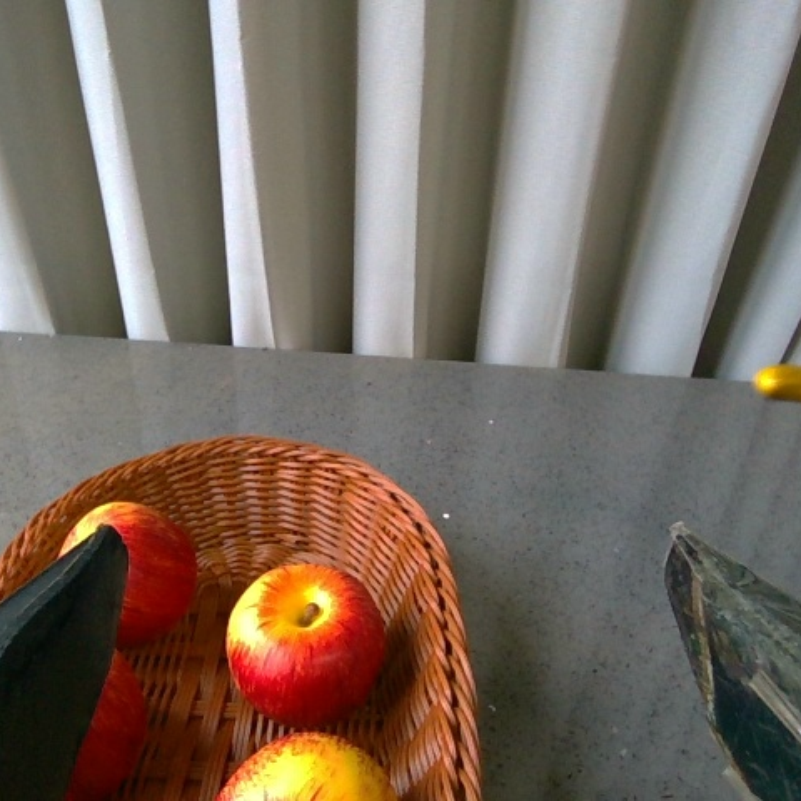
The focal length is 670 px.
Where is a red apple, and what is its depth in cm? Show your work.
Location: (306, 633)
Opposite edges: (227, 645), (384, 645)
Size in pixels = 384 - 227 = 157 px
Real size ≈ 7.0 cm
Depth = focal length · real size / size in pixels = 670 · 7.0 / 157 = 29.9 cm
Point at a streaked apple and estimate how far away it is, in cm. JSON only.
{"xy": [306, 766], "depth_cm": 22.8}
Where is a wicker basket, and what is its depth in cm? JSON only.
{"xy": [261, 501], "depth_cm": 43.4}
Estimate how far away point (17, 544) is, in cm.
35.5
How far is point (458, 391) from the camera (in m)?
0.64
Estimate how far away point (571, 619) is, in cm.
39.8
